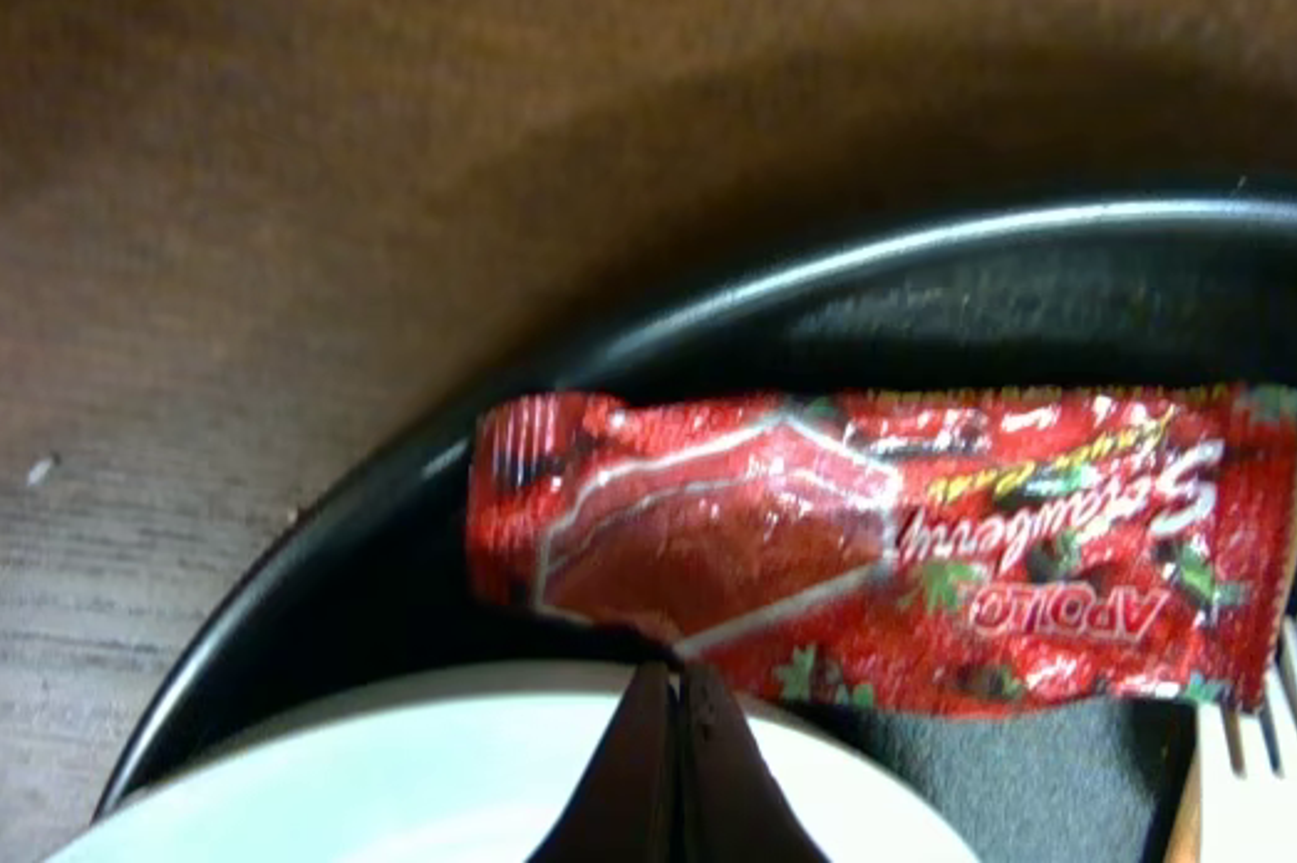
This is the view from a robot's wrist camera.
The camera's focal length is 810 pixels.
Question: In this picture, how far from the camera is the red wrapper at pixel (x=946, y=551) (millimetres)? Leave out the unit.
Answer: 130

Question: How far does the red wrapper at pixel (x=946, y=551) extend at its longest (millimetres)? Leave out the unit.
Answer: 130

